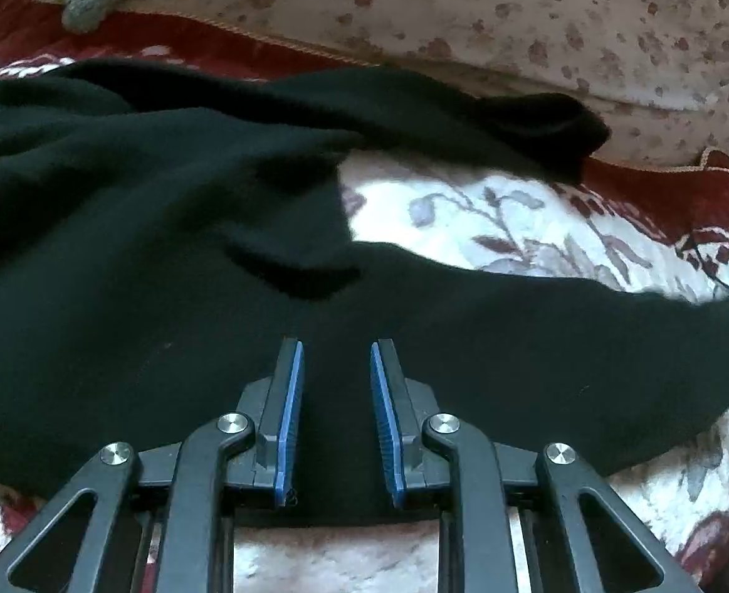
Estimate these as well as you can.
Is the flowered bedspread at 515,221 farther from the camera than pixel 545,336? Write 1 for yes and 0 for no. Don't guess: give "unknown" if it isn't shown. 1
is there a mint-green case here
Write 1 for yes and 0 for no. 0
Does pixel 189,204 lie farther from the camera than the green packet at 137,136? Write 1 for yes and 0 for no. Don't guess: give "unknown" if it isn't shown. unknown
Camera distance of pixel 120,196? Close to 137 mm.
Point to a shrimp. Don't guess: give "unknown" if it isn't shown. unknown
